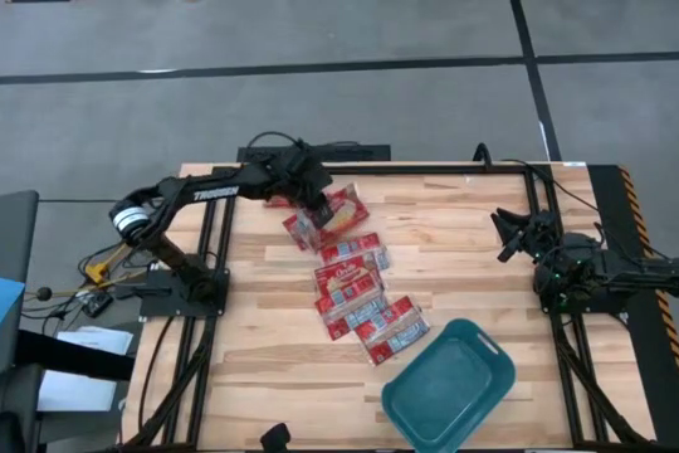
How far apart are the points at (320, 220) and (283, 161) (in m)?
0.166
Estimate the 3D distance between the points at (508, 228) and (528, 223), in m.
0.065
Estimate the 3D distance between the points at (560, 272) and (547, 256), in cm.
4.2
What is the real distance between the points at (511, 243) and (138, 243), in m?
0.703
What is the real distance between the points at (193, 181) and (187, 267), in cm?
23.2
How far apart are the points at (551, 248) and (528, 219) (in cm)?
8.8
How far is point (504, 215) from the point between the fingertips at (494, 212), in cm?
2.7
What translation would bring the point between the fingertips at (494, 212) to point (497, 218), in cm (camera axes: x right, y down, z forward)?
-0.2, 1.5, -2.6
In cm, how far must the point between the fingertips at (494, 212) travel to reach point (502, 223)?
4.5
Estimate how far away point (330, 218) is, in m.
0.958
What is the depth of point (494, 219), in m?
0.919
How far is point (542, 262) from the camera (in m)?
0.872
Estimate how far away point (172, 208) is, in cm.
70.1
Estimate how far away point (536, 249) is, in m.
0.870
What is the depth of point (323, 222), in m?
0.956
